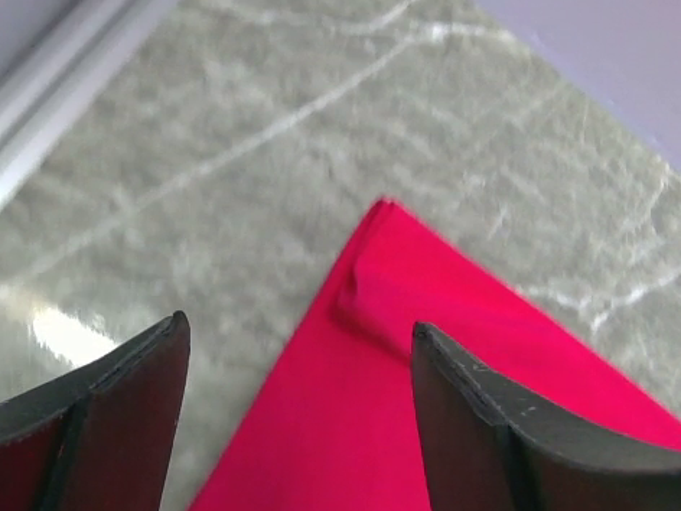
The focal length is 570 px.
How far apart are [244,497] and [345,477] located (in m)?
0.05

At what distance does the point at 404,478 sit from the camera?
0.29m

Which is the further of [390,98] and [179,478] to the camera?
[390,98]

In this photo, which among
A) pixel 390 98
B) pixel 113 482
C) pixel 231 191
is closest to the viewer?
pixel 113 482

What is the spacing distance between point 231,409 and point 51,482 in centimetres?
19.7

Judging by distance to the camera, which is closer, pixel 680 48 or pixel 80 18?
pixel 80 18

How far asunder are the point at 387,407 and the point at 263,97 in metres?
0.18

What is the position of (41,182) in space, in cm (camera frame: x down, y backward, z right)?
(-3.4, -25.7, -13.9)

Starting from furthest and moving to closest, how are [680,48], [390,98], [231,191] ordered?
[680,48]
[390,98]
[231,191]

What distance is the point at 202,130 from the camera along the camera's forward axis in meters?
0.29

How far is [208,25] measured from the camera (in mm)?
311

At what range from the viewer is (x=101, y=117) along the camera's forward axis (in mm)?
275

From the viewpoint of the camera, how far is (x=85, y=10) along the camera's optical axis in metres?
0.29

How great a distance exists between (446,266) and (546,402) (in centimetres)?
23.2

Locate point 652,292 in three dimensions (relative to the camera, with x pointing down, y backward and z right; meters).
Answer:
(0.026, -0.396, 0.217)

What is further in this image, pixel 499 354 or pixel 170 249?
pixel 499 354

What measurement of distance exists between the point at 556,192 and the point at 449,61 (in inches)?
4.43

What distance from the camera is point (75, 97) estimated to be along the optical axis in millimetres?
274

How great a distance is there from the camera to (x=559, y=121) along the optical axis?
0.40m

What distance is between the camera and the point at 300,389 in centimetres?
27.9

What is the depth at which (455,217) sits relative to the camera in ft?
1.13

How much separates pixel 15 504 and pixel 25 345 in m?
0.20

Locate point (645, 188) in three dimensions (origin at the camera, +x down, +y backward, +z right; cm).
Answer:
(-4.9, -41.9, 22.3)
